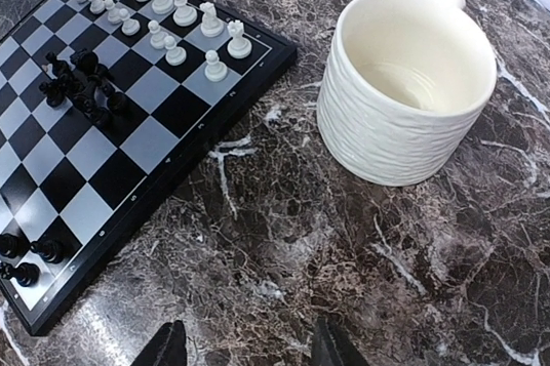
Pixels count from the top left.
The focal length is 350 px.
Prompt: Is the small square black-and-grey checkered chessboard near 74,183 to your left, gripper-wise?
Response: Yep

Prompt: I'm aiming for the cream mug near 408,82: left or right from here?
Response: Right

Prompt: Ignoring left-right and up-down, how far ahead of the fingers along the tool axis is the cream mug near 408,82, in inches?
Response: Around 6.3 in

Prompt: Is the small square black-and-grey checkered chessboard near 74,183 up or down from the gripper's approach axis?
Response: Down

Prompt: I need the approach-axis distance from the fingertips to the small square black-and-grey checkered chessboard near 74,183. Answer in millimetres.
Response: Around 136 mm

